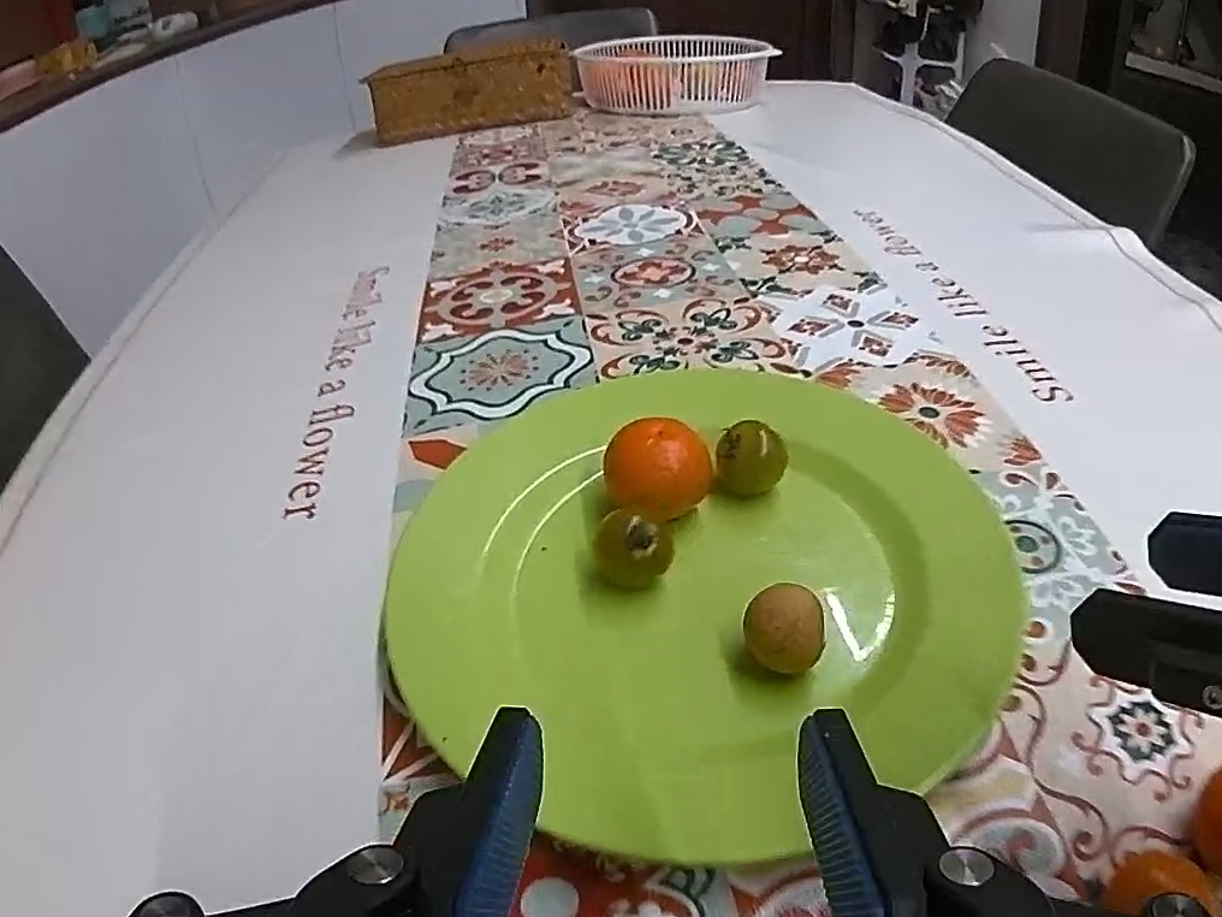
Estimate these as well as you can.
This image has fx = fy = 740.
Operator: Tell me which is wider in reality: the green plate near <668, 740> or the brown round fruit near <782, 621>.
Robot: The green plate.
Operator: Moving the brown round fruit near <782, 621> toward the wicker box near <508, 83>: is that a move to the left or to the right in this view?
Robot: Left.
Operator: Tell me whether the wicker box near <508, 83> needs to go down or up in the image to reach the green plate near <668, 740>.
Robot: Down.
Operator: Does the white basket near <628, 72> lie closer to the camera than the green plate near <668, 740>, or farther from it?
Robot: Farther.
